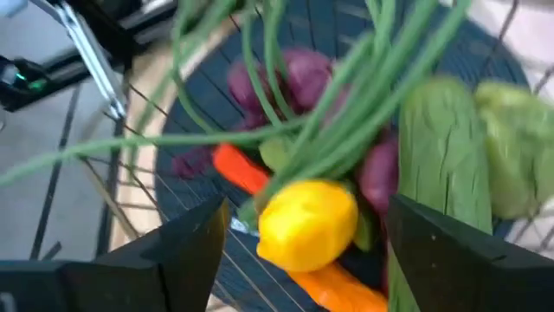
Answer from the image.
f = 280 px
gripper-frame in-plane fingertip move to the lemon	0.2 inches to the right; 1.5 inches down
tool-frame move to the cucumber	2.2 inches to the right; 0.6 inches up; 0.6 inches forward
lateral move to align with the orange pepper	1.8 inches to the left
